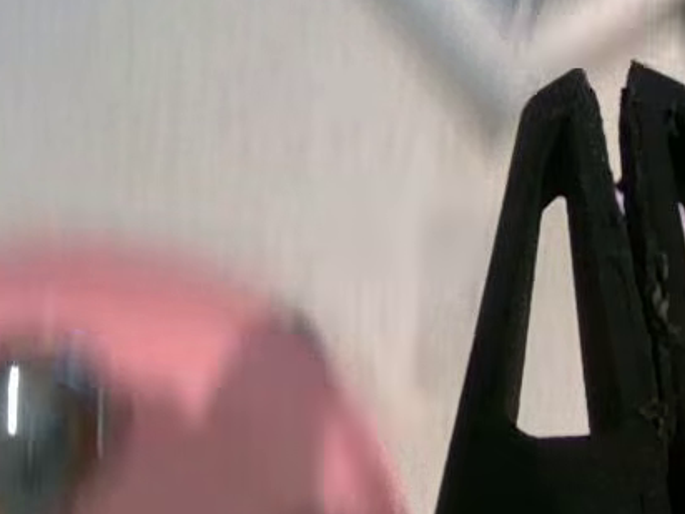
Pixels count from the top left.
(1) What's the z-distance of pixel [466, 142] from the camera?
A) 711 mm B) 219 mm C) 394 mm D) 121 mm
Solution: C
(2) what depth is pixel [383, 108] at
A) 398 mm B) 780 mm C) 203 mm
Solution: A
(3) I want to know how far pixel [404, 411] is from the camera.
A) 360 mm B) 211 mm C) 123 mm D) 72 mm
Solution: A
